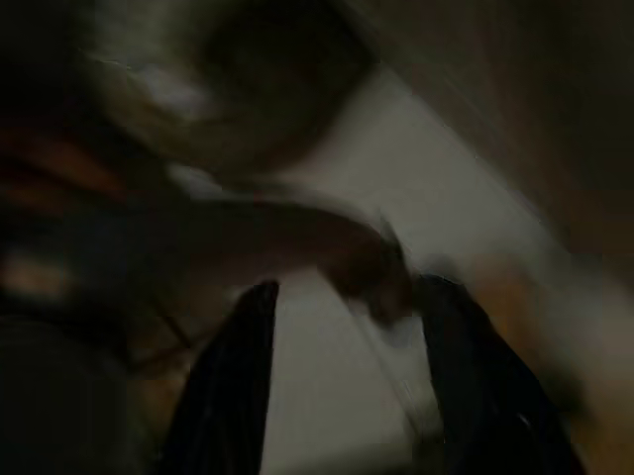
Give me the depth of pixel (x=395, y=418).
85.2 cm
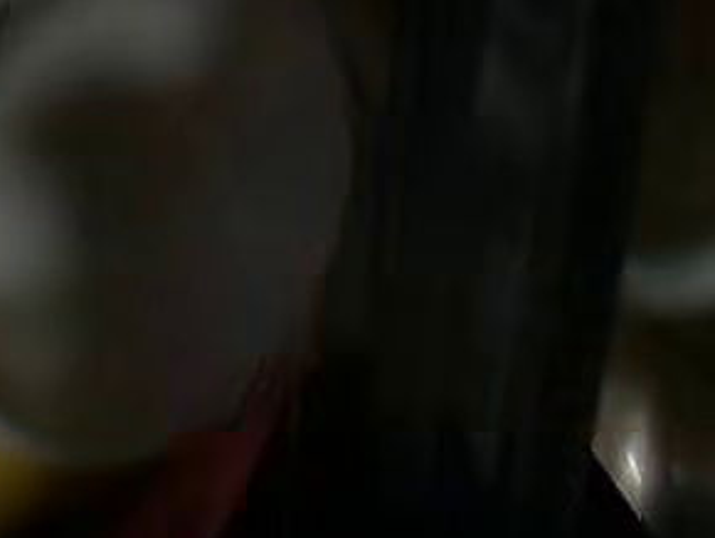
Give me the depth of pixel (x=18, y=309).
29.5 cm
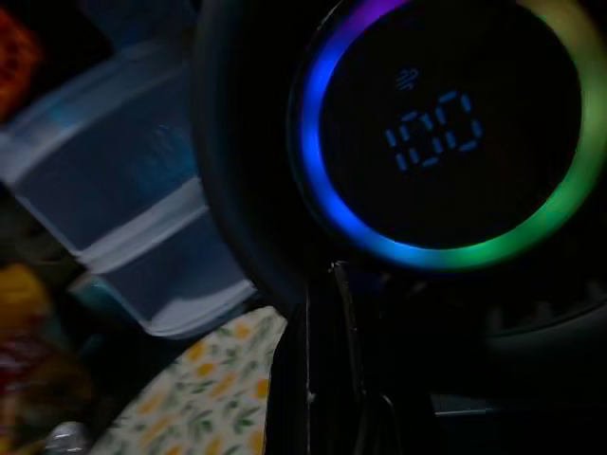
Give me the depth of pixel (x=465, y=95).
12.0 cm
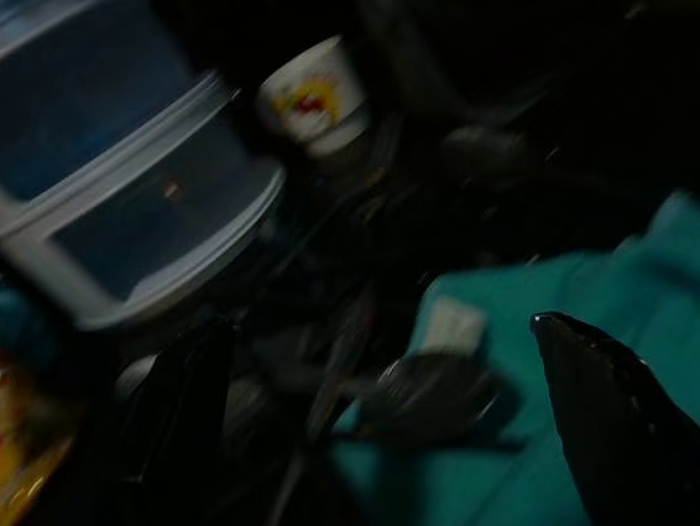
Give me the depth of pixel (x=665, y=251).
14.2 cm
